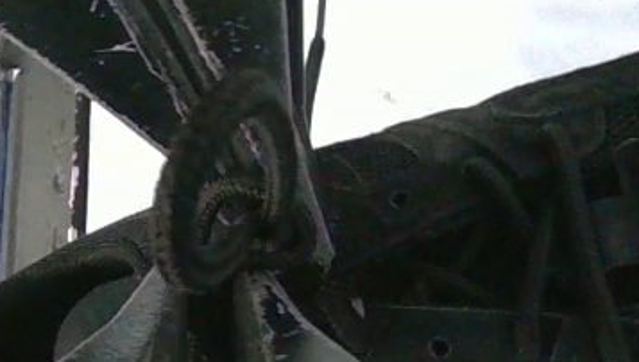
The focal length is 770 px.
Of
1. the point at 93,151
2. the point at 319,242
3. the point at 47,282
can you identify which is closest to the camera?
the point at 319,242

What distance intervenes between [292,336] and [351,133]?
0.171m

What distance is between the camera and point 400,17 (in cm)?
26.4

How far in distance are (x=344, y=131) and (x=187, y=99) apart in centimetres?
16.5

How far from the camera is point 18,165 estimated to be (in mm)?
375

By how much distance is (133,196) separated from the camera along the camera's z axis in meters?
0.329

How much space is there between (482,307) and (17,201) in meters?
0.287

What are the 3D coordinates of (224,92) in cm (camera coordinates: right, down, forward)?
(-1.3, -1.2, 10.7)

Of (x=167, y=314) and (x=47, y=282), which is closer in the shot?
(x=167, y=314)

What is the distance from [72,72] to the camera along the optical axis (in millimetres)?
103

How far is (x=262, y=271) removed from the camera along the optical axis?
133 millimetres

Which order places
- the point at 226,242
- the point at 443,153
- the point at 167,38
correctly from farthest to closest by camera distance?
the point at 443,153, the point at 226,242, the point at 167,38

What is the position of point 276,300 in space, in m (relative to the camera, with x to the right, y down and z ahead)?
(-0.007, 0.018, 0.117)

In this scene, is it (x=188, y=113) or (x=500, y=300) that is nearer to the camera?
(x=188, y=113)

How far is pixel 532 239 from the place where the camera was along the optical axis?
14.9 centimetres

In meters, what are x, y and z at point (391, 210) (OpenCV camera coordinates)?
(0.014, 0.006, 0.160)

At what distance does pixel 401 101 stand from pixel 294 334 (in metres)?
0.166

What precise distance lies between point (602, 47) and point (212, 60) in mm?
153

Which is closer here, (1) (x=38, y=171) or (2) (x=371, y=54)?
(2) (x=371, y=54)

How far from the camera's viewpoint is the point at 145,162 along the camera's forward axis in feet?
1.073

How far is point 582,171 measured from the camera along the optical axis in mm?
151

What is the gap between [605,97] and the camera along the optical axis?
6.28 inches
